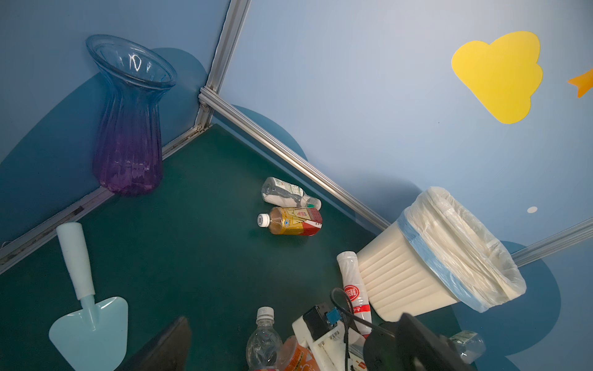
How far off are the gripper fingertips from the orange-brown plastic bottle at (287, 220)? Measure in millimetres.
401 millimeters in a straight line.
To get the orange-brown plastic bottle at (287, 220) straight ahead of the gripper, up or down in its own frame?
Shift down.
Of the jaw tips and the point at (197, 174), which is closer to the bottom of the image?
The jaw tips are nearer the bottom of the image than the point at (197, 174).
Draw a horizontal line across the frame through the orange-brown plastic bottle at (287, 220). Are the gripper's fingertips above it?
No.
